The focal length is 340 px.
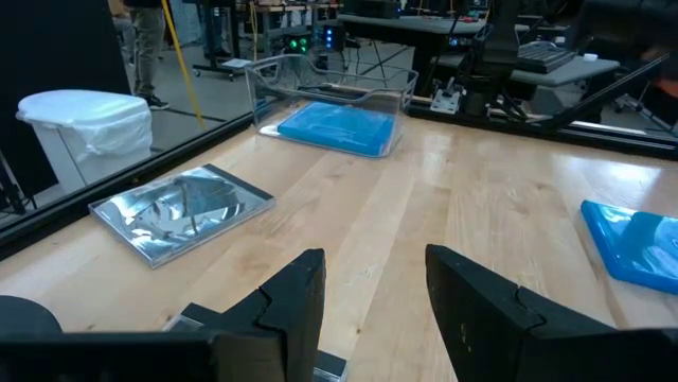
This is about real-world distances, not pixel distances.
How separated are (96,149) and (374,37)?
1077mm

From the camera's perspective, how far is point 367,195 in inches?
16.45

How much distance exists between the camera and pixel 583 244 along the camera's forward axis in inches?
14.08

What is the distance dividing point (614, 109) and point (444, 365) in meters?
4.640

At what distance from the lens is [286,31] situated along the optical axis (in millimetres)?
4157

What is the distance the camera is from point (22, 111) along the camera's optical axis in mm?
1251

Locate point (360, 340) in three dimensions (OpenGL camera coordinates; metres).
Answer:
(0.013, -0.098, -0.231)

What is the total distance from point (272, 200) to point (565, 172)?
1.444 feet

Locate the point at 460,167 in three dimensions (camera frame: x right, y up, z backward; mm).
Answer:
(176, 41, -509)

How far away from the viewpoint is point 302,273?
3.28 inches

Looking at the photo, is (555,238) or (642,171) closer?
(555,238)

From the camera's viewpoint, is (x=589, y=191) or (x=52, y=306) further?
(x=589, y=191)

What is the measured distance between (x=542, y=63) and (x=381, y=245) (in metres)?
0.804

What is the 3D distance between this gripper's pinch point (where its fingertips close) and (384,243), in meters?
0.230

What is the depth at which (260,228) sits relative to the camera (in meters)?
0.344

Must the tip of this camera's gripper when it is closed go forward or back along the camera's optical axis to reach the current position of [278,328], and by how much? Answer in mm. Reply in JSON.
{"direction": "back", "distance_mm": 51}

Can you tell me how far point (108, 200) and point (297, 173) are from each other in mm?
213

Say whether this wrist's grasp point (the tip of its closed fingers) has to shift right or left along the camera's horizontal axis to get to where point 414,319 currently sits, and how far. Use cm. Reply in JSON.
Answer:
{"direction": "right", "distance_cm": 4.4}

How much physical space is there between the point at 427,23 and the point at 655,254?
0.920 metres

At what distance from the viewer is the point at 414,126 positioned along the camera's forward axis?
656mm

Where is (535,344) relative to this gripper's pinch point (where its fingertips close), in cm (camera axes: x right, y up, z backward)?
(2.1, -0.5, 5.5)

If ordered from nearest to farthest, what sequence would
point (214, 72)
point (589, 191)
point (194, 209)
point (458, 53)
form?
1. point (194, 209)
2. point (589, 191)
3. point (458, 53)
4. point (214, 72)

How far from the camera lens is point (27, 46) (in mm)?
1481

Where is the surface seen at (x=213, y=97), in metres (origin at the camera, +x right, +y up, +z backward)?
(-1.305, 0.992, -3.476)

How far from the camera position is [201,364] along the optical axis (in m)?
0.035

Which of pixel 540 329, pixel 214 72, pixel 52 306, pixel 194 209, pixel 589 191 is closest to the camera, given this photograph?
pixel 540 329
